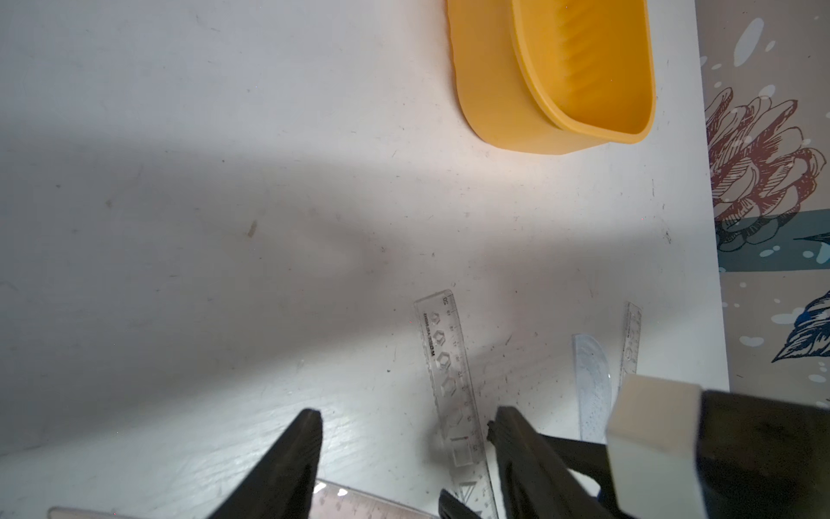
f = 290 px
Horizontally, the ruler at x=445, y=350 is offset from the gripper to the right.
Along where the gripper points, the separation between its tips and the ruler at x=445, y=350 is 8.3 cm.
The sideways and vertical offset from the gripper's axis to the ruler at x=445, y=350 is 2.3 cm right and 5.3 cm down.
